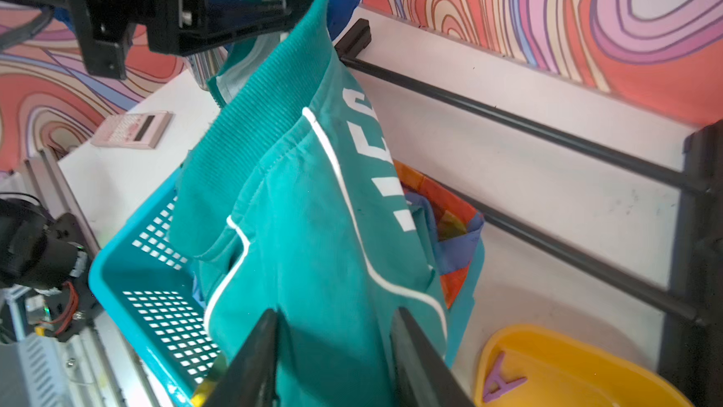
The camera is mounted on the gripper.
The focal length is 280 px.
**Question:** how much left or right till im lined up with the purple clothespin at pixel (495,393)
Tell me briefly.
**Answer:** About 164 mm to the right.

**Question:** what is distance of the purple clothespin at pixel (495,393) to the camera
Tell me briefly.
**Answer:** The depth is 282 mm.

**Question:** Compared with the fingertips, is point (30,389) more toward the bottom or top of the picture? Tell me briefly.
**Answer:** Point (30,389) is closer to the bottom edge than the fingertips.

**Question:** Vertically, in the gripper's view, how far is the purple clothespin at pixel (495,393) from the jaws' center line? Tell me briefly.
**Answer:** Just 230 mm down.

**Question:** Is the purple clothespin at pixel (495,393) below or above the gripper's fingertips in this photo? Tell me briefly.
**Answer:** The purple clothespin at pixel (495,393) appears below the gripper's fingertips in the photo.

